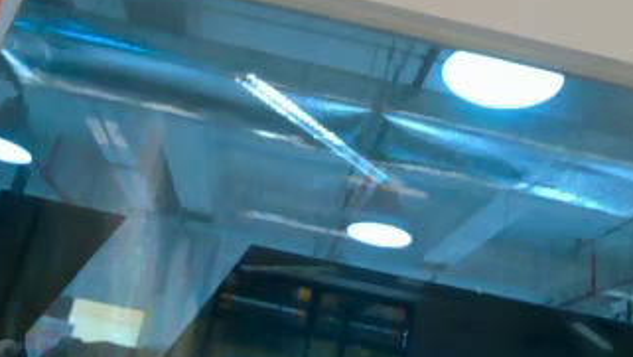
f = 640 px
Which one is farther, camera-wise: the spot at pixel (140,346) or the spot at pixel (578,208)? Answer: Measured from the camera, the farther of the spot at pixel (140,346) and the spot at pixel (578,208) is the spot at pixel (578,208).
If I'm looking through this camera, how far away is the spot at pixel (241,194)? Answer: Judging by eye, the spot at pixel (241,194) is 2.93 m from the camera.
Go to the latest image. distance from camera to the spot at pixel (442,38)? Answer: The spot at pixel (442,38) is at a depth of 1.14 m.
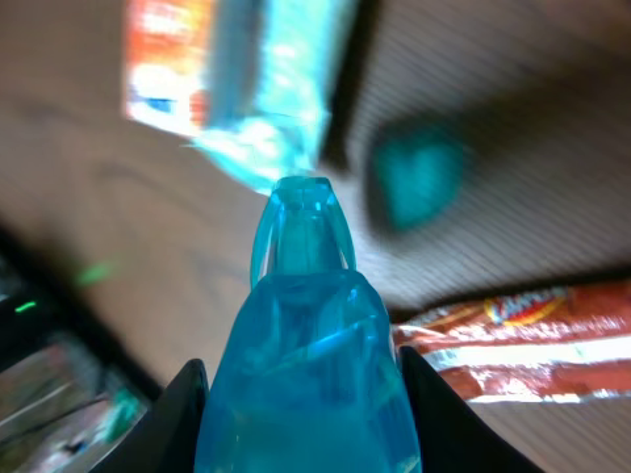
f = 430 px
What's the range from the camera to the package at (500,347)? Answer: The package at (500,347) lies at roughly 0.18 m from the camera.
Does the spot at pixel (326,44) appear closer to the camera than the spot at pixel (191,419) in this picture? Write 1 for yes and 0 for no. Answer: 0
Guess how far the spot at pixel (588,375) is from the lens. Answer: The distance between the lens and the spot at pixel (588,375) is 0.17 m.
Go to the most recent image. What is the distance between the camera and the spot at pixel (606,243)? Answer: The z-distance from the camera to the spot at pixel (606,243) is 0.17 m.
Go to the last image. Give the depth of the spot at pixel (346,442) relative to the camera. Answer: The depth of the spot at pixel (346,442) is 0.07 m.
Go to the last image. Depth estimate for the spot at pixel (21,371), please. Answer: Measured from the camera, the spot at pixel (21,371) is 0.39 m away.
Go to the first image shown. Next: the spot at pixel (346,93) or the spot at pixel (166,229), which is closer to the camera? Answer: In the comparison between the spot at pixel (346,93) and the spot at pixel (166,229), the closer to the camera is the spot at pixel (166,229).
